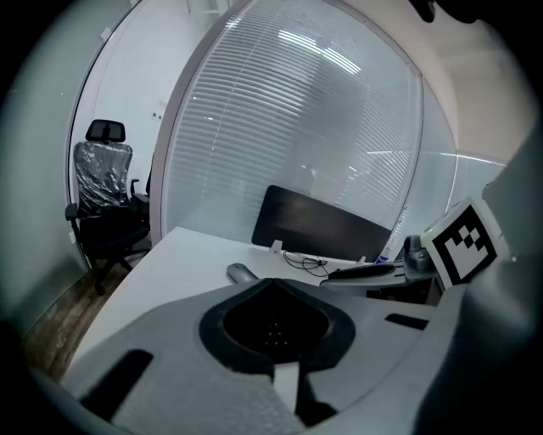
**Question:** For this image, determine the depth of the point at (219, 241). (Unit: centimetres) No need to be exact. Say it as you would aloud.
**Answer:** Forty-five centimetres.

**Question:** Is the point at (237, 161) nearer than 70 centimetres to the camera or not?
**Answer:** Yes.

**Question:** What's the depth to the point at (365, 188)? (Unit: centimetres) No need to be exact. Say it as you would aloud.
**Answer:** Fifty-two centimetres.

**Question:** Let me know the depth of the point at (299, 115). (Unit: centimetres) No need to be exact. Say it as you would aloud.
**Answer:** Thirty-nine centimetres.

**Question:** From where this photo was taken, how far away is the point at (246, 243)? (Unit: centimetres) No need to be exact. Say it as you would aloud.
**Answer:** Fifty centimetres.

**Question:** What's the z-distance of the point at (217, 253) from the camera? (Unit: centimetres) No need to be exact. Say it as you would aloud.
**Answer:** Thirty-nine centimetres.

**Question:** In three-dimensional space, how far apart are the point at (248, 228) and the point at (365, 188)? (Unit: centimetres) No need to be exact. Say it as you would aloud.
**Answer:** Fifty-seven centimetres.

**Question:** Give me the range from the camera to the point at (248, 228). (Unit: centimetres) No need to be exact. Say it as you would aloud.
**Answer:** Forty-nine centimetres.

